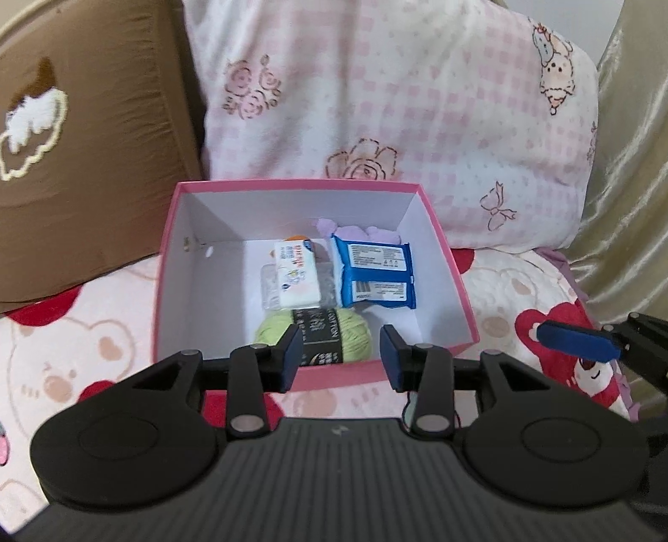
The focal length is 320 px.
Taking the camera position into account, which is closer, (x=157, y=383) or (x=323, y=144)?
(x=157, y=383)

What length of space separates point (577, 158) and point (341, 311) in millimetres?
458

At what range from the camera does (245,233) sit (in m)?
0.392

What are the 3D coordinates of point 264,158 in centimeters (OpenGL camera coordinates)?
(-8.0, 12.8, -34.1)

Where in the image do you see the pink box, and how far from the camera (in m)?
(448, 268), 0.315 m

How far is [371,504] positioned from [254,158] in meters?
0.353

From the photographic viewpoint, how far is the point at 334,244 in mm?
341

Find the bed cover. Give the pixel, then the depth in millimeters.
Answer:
[80, 335], 291 millimeters

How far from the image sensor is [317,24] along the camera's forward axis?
247 millimetres

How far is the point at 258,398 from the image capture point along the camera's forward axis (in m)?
0.072

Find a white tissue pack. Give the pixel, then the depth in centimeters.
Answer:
(296, 276), 33.0 centimeters

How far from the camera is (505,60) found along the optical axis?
0.294m

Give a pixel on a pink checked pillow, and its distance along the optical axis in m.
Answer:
(398, 103), 0.325 m

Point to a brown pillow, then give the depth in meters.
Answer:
(88, 145), 0.241 meters

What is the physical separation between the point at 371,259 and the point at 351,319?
0.084m

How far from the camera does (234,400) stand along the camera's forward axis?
7.0 cm

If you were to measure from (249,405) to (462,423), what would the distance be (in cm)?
32.8

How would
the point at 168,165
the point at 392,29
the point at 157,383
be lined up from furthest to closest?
the point at 168,165
the point at 392,29
the point at 157,383

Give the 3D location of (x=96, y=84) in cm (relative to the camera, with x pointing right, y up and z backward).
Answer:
(-24.9, 19.0, -21.4)

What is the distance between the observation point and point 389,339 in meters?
0.123

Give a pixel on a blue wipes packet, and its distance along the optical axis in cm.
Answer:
(376, 272), 35.3 cm

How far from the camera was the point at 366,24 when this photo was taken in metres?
0.259

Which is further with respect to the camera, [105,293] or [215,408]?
[105,293]
